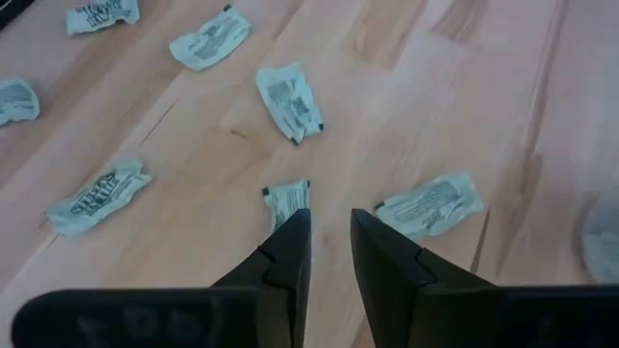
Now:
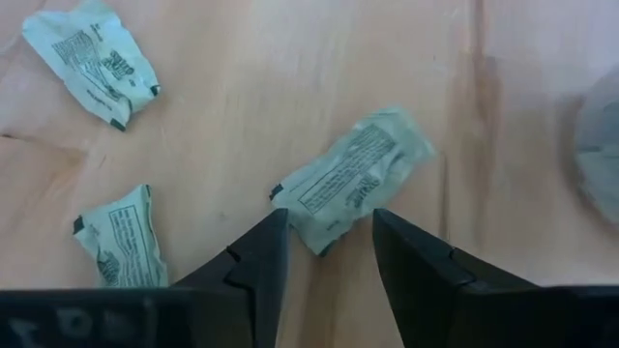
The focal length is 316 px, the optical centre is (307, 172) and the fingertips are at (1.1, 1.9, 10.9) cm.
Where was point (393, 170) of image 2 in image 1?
[454, 212]
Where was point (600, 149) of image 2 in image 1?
[599, 234]
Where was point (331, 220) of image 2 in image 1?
[410, 231]
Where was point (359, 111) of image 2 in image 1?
[439, 170]
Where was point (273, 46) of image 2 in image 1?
[393, 112]
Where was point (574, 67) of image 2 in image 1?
[602, 173]
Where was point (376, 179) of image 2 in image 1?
[443, 215]
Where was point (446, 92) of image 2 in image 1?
[499, 172]
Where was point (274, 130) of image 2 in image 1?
[383, 168]
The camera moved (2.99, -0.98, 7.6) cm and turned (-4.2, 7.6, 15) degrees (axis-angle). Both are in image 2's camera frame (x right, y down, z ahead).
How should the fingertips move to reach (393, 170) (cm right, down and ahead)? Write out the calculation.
Match in image 1: (454, 212)
Lens distortion: small
Corrected for the turn = (454, 212) rotated by (4.2, -7.6, -15) degrees = (408, 155)
Disparity in x = 408 - 393 = 15 px
Pixels from centre = 408 - 307 = 101 px
Depth = (focal length * move right - pixels from centre * move ahead) / disparity = (316 * 2.99 - 101 * 7.6) / 15 = (944.84 - 767.6) / 15 = 177.24 / 15 = 11.8 cm
Right of the camera = (x - centre x) * depth / focal length = (393 - 307) * 11.8 / 316 = 3.2 cm
Down from the camera = (y - centre y) * depth / focal length = (170 - 172) * 11.8 / 316 = -0.1 cm
From the fingertips = (right, down, depth) - fingertips = (3.2, -0.1, 11.8) - (1.1, 1.9, 10.9) = (2.1, -2.0, 0.9) cm
Between the fingers? no
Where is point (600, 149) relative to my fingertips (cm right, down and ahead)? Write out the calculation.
Match in image 1: (599, 234)
Lens distortion: small
Corrected for the turn = (599, 234) rotated by (4.2, -7.6, -15) degrees = (531, 141)
Disparity in x = 531 - 600 = -69 px
Pixels from centre = 531 - 307 = 224 px
Depth = (focal length * move right - pixels from centre * move ahead) / disparity = (316 * 2.99 - 224 * 7.6) / (-69) = (944.84 - 1702.4) / (-69) = -757.56 / (-69) = 11.0 cm
Right of the camera ~ 10.4 cm
Down from the camera ~ -0.8 cm
From the fingertips = (right, down, depth) - fingertips = (10.4, -0.8, 11.0) - (1.1, 1.9, 10.9) = (9.3, -2.7, 0.1) cm
Between the fingers? no
